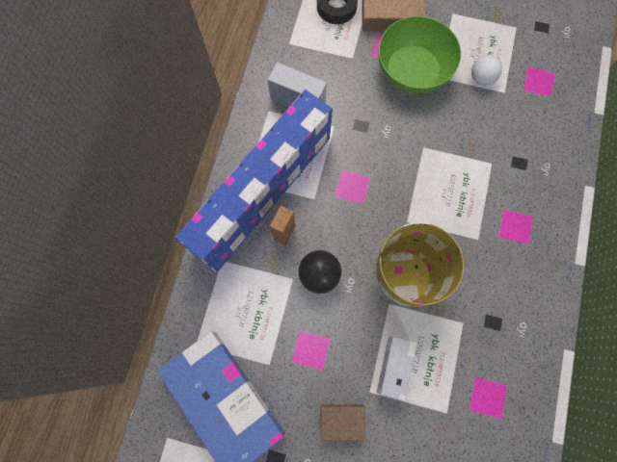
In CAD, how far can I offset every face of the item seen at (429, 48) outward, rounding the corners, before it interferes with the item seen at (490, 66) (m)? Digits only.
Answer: 0.026
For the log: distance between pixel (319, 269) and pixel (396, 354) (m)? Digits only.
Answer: 0.141
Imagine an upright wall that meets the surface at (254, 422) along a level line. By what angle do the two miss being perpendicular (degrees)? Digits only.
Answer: 0
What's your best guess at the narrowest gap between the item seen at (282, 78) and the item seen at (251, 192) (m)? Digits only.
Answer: 0.011
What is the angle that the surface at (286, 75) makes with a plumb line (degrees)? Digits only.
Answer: 90
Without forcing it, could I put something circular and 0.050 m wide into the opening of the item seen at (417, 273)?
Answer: Yes.
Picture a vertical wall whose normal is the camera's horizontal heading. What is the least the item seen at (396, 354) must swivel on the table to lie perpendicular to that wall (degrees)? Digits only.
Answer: 15
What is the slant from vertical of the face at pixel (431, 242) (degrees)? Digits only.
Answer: 6
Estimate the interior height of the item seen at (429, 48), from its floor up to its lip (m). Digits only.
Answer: 0.042
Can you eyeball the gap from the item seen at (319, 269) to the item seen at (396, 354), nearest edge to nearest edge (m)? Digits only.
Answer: 0.094
